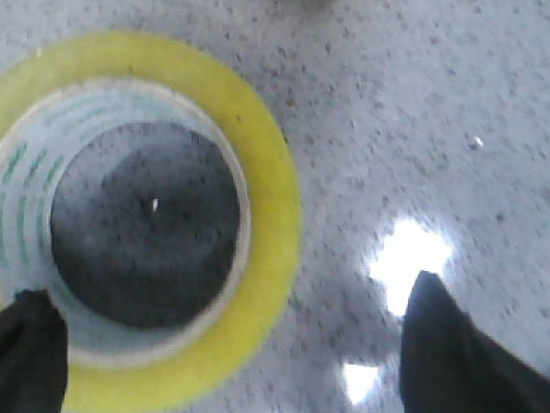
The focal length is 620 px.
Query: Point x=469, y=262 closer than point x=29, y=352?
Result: no
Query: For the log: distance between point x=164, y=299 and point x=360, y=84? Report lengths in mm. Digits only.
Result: 107
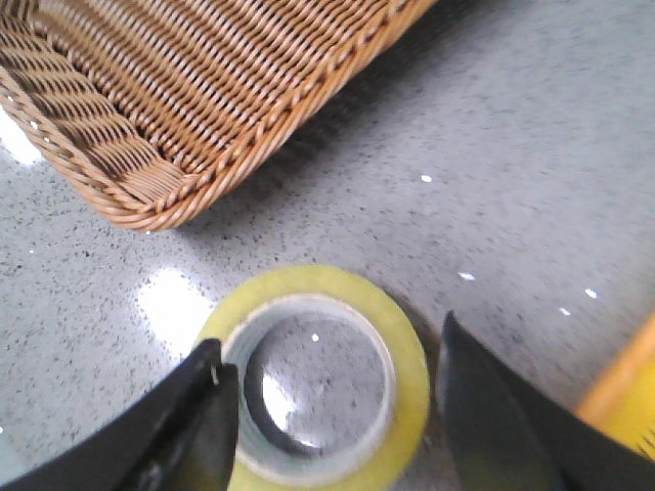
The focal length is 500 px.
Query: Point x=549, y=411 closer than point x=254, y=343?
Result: yes
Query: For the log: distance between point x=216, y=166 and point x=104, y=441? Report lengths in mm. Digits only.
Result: 171
